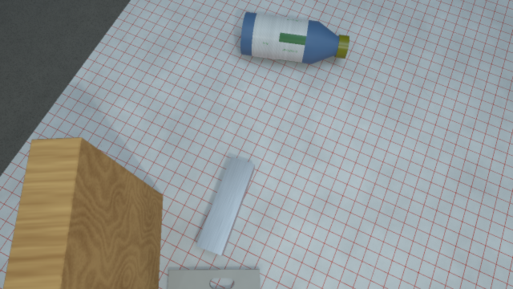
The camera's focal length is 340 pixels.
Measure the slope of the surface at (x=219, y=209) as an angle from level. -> 0 degrees
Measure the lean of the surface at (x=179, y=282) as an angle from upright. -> 90 degrees
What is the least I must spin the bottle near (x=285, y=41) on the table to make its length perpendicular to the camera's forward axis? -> 10 degrees
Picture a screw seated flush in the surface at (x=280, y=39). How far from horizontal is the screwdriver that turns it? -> 50 degrees
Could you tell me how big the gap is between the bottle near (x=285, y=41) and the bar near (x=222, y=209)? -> 5.7 inches
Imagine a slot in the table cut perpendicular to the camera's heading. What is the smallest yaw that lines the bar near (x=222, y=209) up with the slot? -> 71 degrees
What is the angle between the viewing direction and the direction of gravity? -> 20 degrees
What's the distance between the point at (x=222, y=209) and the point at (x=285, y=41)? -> 8.8 inches
